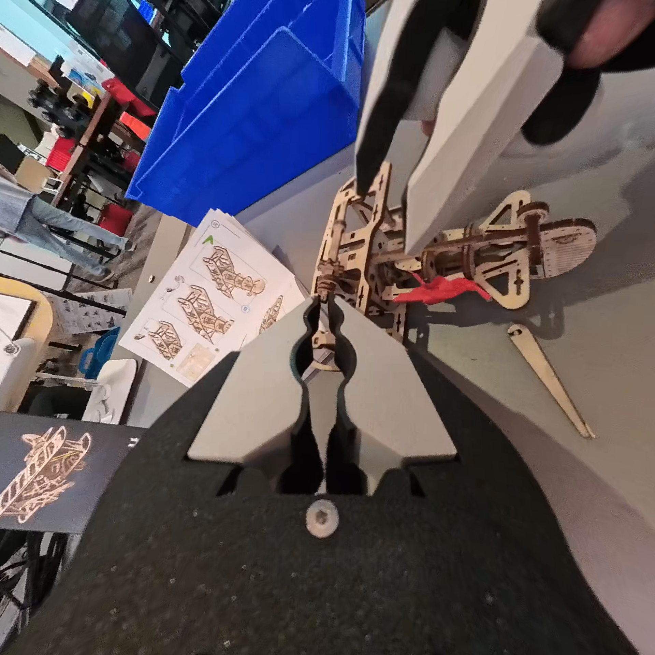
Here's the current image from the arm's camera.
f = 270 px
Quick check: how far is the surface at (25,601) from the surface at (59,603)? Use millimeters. 489 mm
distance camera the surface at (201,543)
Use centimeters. 4.7 cm
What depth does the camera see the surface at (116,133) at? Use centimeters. 439.8 cm
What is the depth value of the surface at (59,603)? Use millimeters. 42 mm
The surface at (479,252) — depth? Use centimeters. 13.1 cm
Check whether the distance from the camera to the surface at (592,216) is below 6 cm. no
